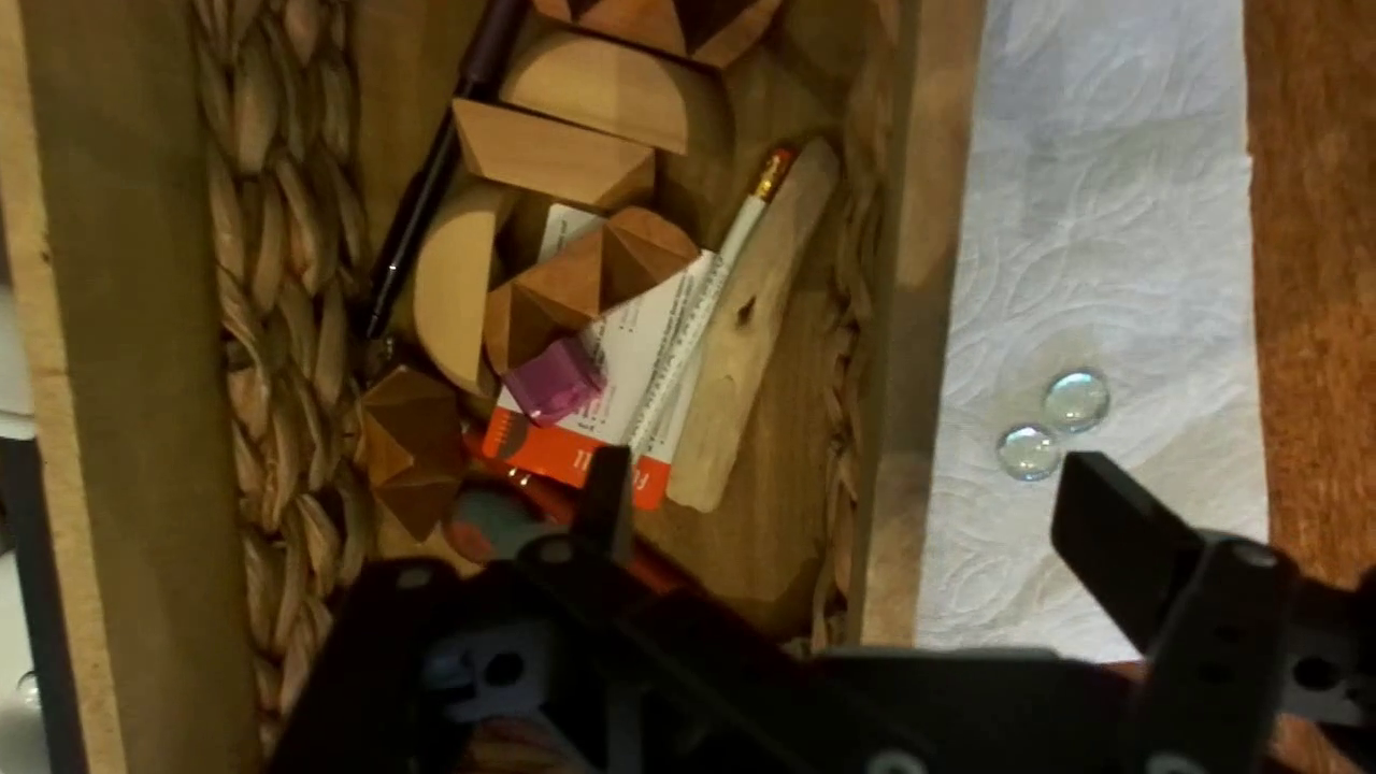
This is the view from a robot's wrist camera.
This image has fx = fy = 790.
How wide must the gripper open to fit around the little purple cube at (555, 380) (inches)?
Roughly 1.1 in

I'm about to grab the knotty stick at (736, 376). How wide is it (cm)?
Roughly 2.2 cm

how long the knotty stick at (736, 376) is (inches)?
Roughly 4.9 in

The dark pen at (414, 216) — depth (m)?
Roughly 0.255 m

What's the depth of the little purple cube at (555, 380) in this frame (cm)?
Roughly 25.1 cm

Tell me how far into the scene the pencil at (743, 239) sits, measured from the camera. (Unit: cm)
Roughly 24.6 cm

